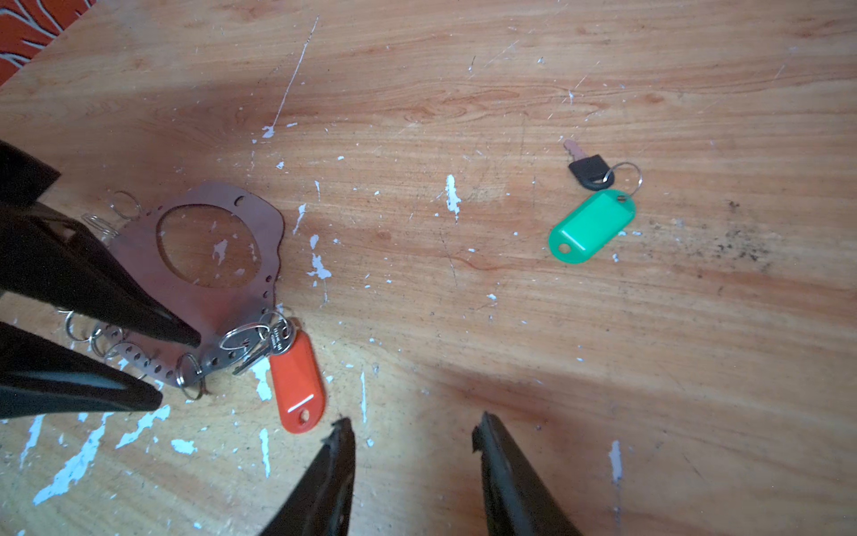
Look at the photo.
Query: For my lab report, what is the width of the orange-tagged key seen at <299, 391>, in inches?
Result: Looks like 0.9 in.
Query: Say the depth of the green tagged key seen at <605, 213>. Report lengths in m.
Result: 0.154 m, roughly.
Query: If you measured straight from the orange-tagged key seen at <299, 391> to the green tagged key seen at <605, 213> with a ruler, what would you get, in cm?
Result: About 17.5 cm, straight-line.
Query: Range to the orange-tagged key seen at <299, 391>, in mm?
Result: Around 147 mm.
